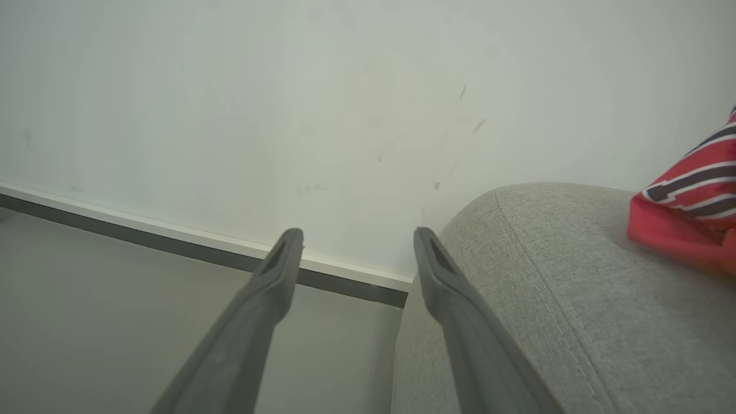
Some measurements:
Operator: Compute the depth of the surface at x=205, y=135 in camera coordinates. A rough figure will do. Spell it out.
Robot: Four hundred twenty-one millimetres
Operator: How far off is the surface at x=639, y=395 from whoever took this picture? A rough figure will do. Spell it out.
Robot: Eighty-four millimetres
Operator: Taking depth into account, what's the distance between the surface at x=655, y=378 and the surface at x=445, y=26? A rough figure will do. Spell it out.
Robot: Three hundred sixty-five millimetres
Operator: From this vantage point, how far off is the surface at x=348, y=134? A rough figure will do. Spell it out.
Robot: Three hundred ninety millimetres
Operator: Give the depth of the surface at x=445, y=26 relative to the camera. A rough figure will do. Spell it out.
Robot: Three hundred thirteen millimetres
